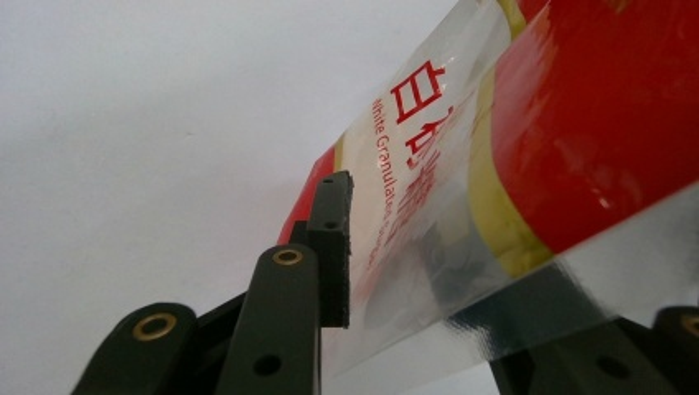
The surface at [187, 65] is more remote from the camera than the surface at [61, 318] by 83 mm.
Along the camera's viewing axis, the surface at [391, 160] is 114 mm out.
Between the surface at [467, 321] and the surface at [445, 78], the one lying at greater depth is the surface at [445, 78].
